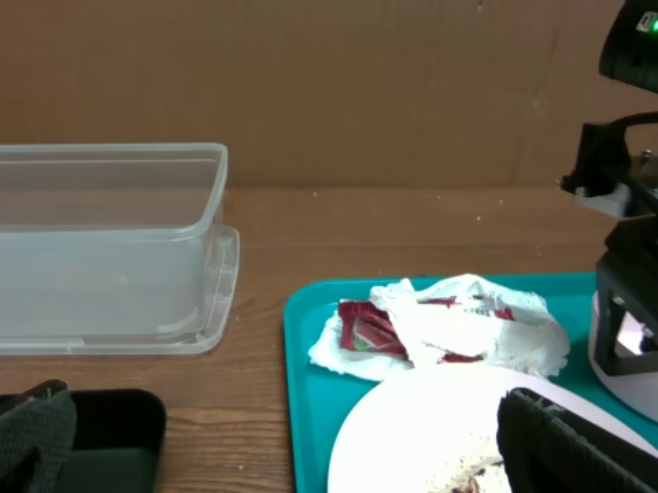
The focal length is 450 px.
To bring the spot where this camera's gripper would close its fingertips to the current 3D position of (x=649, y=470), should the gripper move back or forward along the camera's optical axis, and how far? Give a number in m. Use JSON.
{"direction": "back", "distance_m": 0.030}

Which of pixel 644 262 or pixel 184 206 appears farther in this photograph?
pixel 184 206

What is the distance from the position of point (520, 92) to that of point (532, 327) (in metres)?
0.37

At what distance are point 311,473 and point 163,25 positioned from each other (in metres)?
0.49

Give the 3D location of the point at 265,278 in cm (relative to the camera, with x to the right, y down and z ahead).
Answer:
(-6.2, 3.1, 42.4)

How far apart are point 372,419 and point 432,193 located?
411mm

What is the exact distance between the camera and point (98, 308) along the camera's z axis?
33.5 cm

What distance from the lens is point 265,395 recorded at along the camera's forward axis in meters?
0.30

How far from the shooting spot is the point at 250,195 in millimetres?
586

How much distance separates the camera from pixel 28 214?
0.45 meters

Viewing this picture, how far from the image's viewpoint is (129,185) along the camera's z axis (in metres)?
0.44

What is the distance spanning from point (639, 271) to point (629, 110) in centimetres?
48.1

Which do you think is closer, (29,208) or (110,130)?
(29,208)

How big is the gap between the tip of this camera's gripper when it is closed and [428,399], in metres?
0.20

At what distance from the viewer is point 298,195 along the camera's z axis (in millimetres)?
592

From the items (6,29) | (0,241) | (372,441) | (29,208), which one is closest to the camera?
(372,441)

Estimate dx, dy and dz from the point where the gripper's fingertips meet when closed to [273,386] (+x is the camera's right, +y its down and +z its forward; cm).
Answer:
(-3.0, 6.4, 21.5)

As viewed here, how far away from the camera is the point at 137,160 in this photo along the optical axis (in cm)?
42.0

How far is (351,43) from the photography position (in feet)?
1.74

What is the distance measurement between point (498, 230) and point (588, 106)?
22.4cm

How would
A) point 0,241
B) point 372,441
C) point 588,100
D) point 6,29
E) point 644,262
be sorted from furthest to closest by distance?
point 588,100 > point 6,29 > point 0,241 > point 372,441 > point 644,262

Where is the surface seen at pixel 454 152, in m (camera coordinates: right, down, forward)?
(0.167, -0.126, 0.614)

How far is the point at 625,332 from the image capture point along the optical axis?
11.08 inches

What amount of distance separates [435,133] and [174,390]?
45.9 cm

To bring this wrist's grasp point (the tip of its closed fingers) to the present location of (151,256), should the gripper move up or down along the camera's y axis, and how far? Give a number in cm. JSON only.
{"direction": "up", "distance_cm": 2.7}

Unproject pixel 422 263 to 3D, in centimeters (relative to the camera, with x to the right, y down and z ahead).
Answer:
(9.4, 1.7, 46.0)

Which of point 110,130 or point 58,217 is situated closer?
point 58,217
